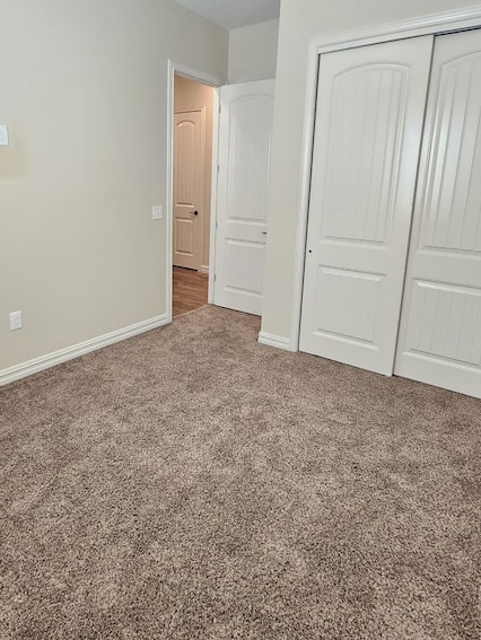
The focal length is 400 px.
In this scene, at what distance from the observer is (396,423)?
2478 millimetres

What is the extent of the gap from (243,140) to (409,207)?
1.79 m

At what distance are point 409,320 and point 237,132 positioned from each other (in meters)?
2.29

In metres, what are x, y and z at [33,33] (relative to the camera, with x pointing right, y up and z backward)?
(-1.30, 1.80, -2.15)

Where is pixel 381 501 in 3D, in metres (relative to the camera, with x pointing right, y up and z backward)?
(0.60, -0.77, -1.93)

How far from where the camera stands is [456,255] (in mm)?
2566

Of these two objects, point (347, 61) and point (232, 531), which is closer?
point (232, 531)

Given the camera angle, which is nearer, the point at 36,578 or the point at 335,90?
the point at 36,578

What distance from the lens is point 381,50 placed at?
2401 mm

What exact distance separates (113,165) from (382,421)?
2.55 meters

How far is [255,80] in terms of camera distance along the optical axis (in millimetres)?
3559

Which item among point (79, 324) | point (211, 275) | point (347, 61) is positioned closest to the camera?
point (347, 61)

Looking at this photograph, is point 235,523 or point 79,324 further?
point 79,324

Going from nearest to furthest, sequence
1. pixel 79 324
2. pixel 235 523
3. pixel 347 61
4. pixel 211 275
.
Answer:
pixel 235 523 → pixel 347 61 → pixel 79 324 → pixel 211 275

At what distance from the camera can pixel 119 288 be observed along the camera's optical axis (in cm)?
323

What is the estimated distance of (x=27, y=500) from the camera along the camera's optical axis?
1.76 m

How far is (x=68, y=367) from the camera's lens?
2880 mm

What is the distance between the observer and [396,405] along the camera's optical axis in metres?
2.65

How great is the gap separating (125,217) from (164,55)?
4.60 ft

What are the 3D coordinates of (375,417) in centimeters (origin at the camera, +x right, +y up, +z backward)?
(79, -55, -253)

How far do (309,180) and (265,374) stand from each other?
1.46m

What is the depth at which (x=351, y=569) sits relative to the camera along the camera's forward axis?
1615 millimetres

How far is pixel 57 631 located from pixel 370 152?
2840mm
